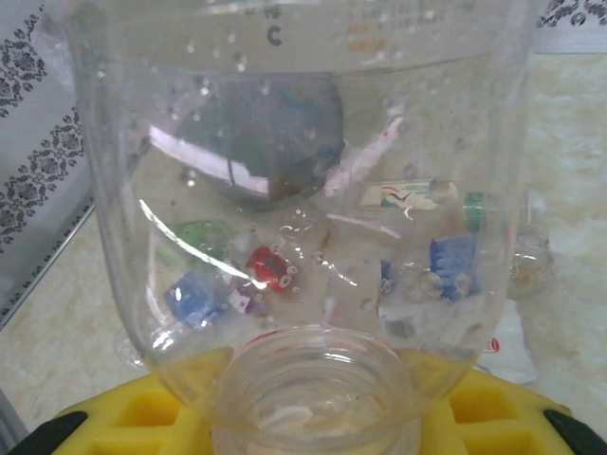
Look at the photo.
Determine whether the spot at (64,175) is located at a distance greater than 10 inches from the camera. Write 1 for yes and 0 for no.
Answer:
1
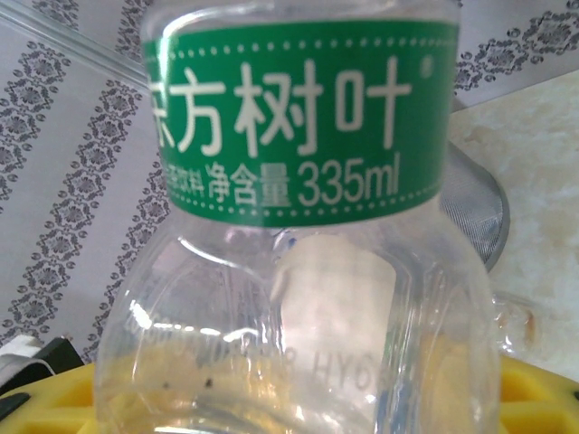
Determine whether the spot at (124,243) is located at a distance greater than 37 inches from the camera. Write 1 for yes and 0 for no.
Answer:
0
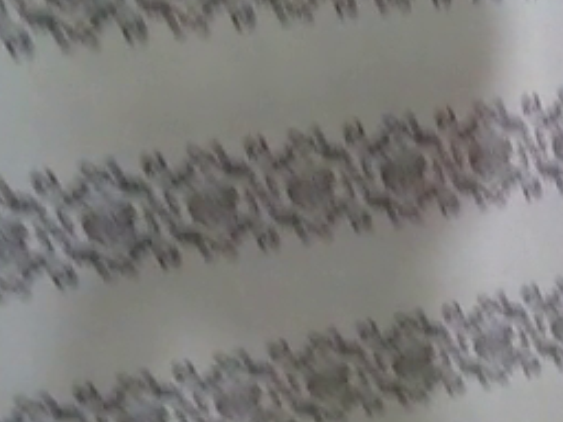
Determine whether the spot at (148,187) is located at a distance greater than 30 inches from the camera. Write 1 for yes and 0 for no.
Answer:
0
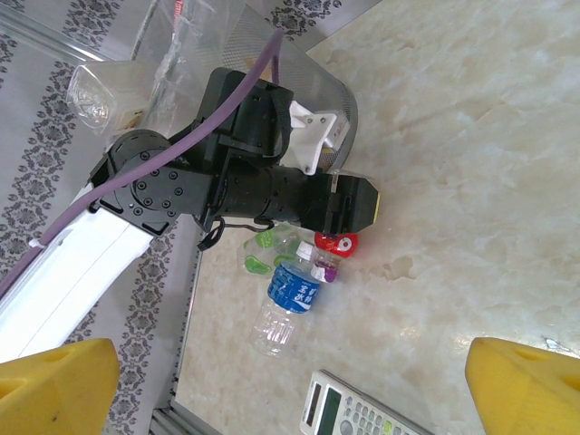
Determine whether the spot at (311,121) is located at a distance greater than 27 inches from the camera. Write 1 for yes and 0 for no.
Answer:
0
